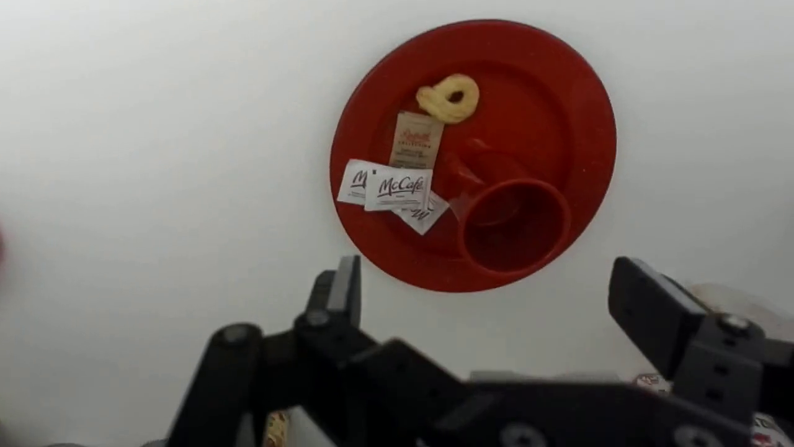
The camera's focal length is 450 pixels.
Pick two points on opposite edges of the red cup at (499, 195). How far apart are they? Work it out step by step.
True size ≈ 12.7 cm
Endpoints: (477, 141), (532, 272)
Apparent size = √((532 − 477)² + (272 − 141)²) = 142 px
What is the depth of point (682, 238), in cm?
47.8
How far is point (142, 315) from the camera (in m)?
0.482
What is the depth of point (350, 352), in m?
0.102
